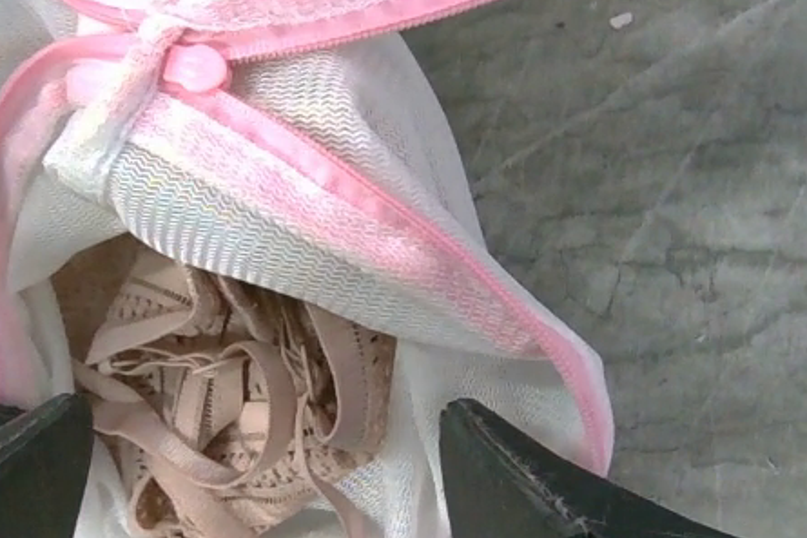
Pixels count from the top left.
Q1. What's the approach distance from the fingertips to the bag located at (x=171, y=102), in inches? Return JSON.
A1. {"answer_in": 1.3}

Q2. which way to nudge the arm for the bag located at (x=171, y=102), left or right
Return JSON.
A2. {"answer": "left"}

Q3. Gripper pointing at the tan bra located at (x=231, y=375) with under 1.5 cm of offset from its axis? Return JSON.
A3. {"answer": false}

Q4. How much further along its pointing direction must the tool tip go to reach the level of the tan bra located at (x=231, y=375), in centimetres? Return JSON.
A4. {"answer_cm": 2.8}

